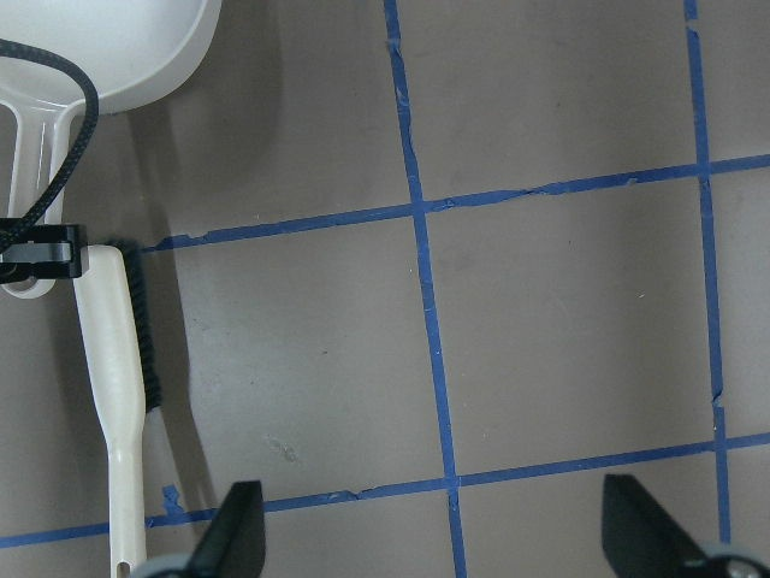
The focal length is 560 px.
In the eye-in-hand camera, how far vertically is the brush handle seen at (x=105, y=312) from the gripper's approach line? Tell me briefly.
Should be 1.2 cm up.
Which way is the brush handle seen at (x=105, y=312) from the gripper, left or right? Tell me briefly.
Should be left.
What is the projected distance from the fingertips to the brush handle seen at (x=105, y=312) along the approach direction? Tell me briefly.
25.9 cm or so.
